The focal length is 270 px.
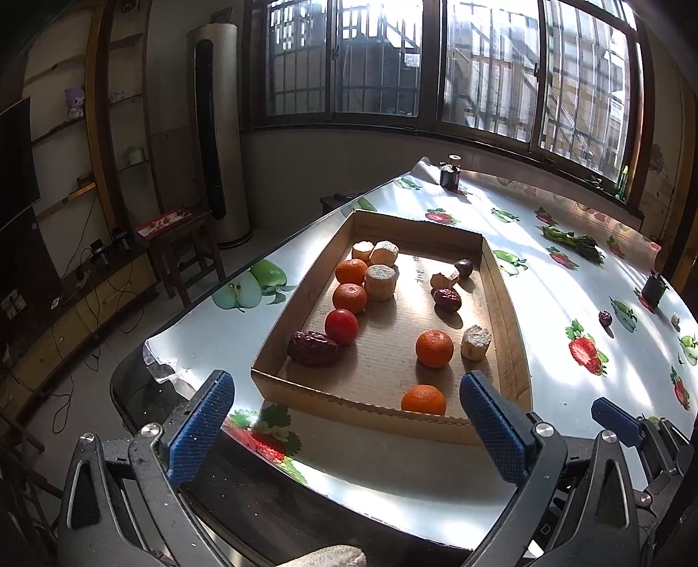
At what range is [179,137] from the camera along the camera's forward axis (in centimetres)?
129.9

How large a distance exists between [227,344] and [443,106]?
1.593 metres

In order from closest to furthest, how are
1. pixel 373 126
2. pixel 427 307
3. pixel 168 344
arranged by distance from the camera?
pixel 168 344 → pixel 427 307 → pixel 373 126

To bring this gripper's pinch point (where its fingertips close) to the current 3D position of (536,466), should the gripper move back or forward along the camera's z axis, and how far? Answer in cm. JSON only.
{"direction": "back", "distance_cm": 8.4}

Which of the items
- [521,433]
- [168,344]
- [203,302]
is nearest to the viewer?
[521,433]

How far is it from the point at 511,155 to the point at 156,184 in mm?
2103

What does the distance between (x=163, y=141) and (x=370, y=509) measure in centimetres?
199.8

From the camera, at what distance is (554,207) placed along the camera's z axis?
22.75 inches

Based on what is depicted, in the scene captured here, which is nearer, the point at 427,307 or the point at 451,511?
the point at 451,511

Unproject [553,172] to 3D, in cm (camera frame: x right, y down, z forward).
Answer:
(102.9, -60.9, 94.5)

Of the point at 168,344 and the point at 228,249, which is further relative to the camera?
the point at 228,249

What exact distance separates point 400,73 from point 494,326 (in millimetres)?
1681

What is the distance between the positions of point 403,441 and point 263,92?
2.305m

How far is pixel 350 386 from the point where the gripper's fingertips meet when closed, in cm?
8.5

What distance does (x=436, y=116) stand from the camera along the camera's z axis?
3.981ft

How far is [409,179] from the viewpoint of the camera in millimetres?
672

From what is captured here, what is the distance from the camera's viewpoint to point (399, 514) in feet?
0.412

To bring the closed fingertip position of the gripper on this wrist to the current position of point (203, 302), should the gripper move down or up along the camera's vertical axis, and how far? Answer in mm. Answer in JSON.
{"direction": "up", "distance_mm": 25}

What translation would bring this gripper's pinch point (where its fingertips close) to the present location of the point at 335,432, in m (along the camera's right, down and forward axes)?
(-0.009, 0.065, 0.045)

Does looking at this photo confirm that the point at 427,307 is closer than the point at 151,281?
Yes

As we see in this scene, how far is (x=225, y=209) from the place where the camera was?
1.696 meters

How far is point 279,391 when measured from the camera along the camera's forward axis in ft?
0.574

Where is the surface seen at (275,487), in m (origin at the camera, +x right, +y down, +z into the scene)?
(-0.047, 0.125, 0.135)

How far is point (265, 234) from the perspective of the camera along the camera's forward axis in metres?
2.057

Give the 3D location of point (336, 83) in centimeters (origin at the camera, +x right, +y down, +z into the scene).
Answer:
(-7.6, -136.7, 135.6)

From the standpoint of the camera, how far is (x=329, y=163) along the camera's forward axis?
155.6 centimetres

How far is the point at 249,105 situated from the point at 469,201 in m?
1.836
